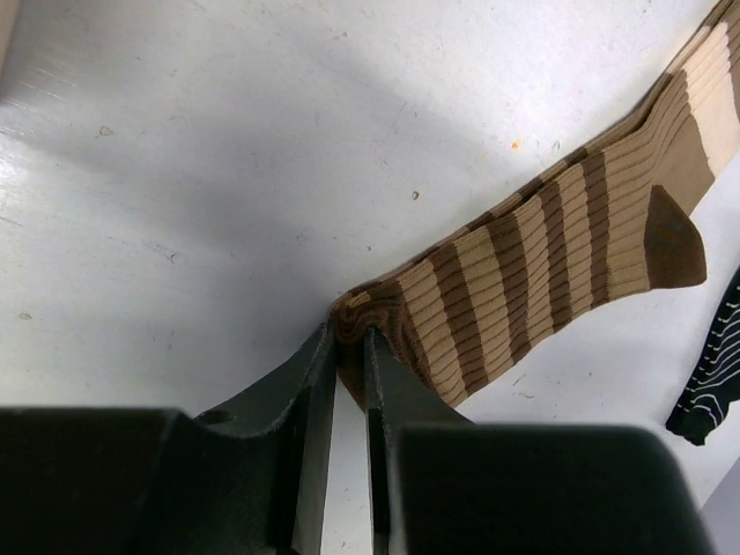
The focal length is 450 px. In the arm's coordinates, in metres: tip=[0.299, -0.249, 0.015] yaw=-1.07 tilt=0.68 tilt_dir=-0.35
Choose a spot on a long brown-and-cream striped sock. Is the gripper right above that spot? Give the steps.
Long brown-and-cream striped sock: pixel (597, 231)
Spot straight below the gripper: (348, 332)
Offset right in the picture ~ 0.117 m
Offset up in the picture ~ 0.016 m
Picture right, in the arm's axes = (cos(yaw), sin(yaw)) = (cos(-1.07), sin(-1.07)) = (0.480, -0.877)
Picture up, in the arm's axes = (-sin(yaw), cos(yaw)) = (0.877, 0.480)
Move = offset right * picture right + offset up * picture up = 0.117 * (0.480, -0.877) + 0.016 * (0.877, 0.480) = (0.070, -0.095) m
New position = tip + move = (0.299, -0.249) + (0.070, -0.095) = (0.369, -0.344) m
Length of the move = sqrt(0.070**2 + (-0.095)**2) = 0.118 m
Lined up (within 0.02 m)? 0.118 >= 0.02, so no
